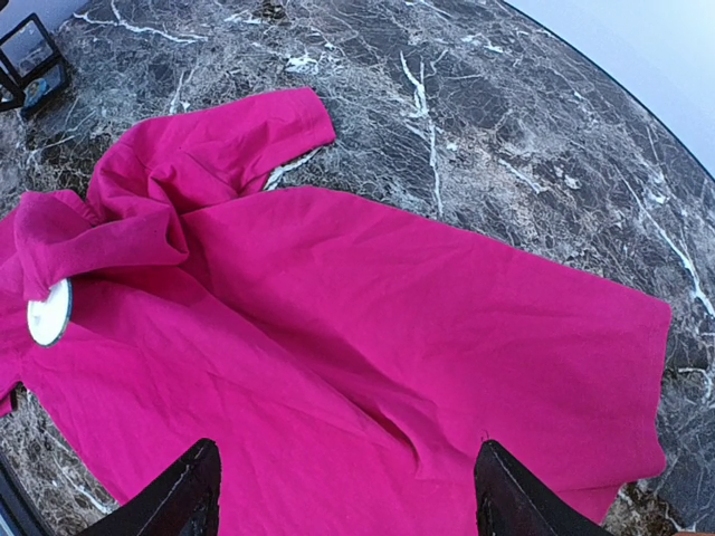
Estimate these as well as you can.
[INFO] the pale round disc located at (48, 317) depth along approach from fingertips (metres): 0.066
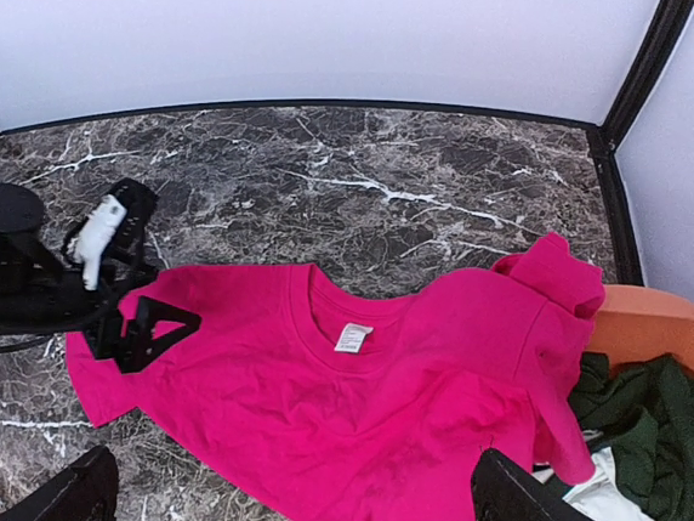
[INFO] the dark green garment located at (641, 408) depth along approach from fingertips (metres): 0.129
